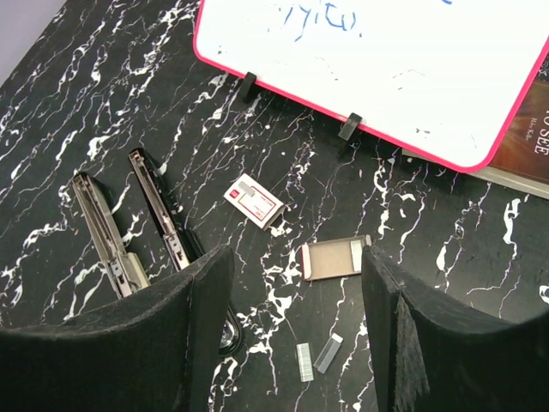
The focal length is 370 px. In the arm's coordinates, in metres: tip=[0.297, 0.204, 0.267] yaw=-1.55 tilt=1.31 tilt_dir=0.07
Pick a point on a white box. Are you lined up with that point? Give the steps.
White box: pixel (251, 199)
Spot straight below the gripper: (357, 330)
Gap right in the image ~ -0.114 m
Gap up in the image ~ 0.150 m
Image right, in the arm's axes = (cos(yaw), sin(yaw)) = (cos(-1.55), sin(-1.55)) = (0.021, -1.000)
Image up, in the arm's axes = (-sin(yaw), cos(yaw)) = (1.000, 0.021)
Move = gap right * image right + gap up * image up = -0.114 * (0.021, -1.000) + 0.150 * (1.000, 0.021) = (0.148, 0.117) m
New position = tip + move = (0.297, 0.204) + (0.148, 0.117) = (0.445, 0.321) m
Length of the move = sqrt(0.148**2 + 0.117**2) = 0.189 m
Lined up (within 0.02 m)? 0.189 >= 0.02, so no
